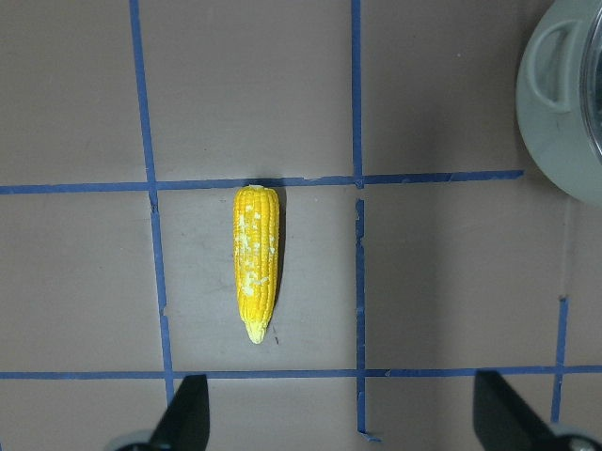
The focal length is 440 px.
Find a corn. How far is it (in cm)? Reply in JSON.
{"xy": [256, 202], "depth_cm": 45.6}
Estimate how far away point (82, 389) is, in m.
0.555
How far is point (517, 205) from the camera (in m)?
0.493
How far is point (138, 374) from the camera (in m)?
0.548
